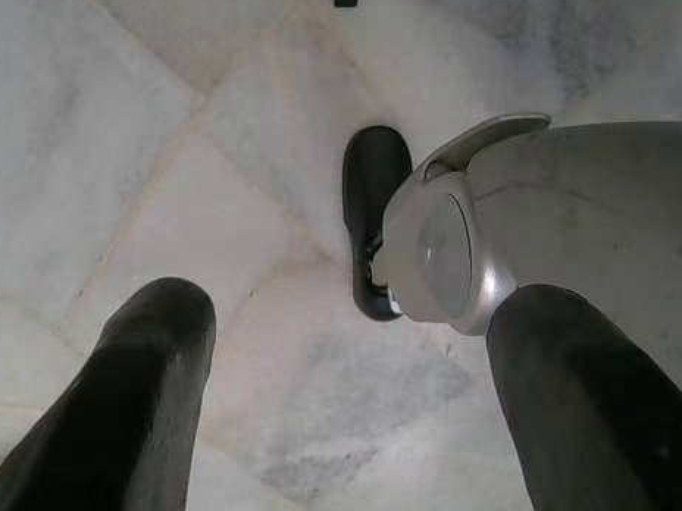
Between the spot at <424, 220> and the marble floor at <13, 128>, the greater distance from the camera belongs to the marble floor at <13, 128>.
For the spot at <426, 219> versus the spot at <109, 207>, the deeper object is the spot at <109, 207>.
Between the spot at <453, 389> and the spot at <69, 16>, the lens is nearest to the spot at <69, 16>.
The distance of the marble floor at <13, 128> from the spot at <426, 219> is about 45.4 centimetres.
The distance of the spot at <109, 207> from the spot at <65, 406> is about 55.7 centimetres.
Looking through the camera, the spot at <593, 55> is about 60.0 centimetres away.
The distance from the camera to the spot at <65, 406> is 6.4 centimetres.
